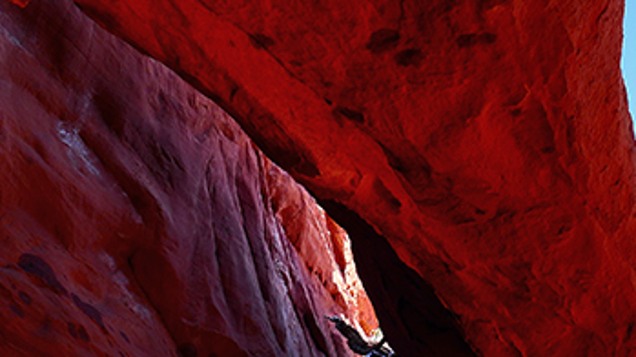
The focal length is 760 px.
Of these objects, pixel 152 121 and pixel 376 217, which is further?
pixel 152 121

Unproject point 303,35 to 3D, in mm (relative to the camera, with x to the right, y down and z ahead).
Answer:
(-69, -801, 4433)

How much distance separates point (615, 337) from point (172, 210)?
497cm

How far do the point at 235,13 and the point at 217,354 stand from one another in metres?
4.94

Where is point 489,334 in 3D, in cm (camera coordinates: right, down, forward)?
(148, 133, 630)

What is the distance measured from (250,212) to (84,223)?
13.7 feet

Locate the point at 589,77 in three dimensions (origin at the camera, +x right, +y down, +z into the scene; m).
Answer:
(1.80, -0.66, 4.96)

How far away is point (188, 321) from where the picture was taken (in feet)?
26.7

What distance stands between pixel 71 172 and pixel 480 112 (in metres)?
4.29

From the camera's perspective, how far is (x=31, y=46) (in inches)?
316

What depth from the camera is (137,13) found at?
14.3 ft

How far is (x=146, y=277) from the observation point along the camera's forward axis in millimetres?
8059

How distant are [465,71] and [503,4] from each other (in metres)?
0.51

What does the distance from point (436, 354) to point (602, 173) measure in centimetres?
247

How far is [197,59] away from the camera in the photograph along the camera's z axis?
4621 millimetres

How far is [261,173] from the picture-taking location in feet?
41.7

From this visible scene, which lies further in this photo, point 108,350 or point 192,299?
point 192,299

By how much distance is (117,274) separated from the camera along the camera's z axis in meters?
7.63

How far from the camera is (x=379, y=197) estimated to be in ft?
18.1

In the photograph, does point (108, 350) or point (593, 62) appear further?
point (108, 350)

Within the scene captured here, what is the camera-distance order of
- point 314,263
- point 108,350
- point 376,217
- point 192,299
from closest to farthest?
1. point 376,217
2. point 108,350
3. point 192,299
4. point 314,263

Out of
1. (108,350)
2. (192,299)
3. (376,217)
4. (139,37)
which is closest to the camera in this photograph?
(139,37)

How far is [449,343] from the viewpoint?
6810mm
